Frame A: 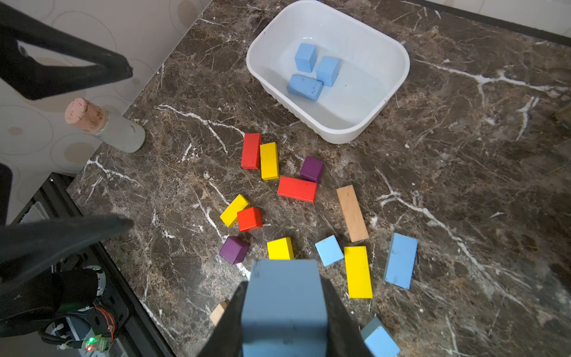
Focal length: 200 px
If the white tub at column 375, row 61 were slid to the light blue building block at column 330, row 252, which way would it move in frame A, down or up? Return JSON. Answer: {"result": "down"}
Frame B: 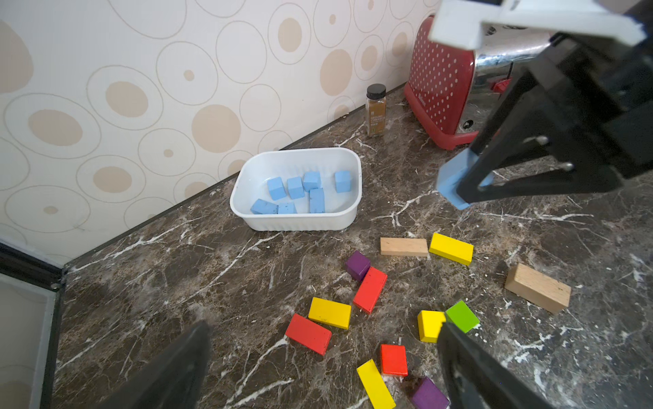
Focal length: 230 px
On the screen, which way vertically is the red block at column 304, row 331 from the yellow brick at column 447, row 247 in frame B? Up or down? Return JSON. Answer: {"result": "down"}
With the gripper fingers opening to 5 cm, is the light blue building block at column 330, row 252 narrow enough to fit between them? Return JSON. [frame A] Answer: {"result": true}
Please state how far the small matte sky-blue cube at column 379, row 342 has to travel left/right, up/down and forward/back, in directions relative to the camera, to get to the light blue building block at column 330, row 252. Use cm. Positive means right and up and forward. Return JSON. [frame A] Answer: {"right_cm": -4.9, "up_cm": 8.7, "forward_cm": 3.7}
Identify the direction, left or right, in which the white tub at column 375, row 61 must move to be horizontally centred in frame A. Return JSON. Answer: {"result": "left"}
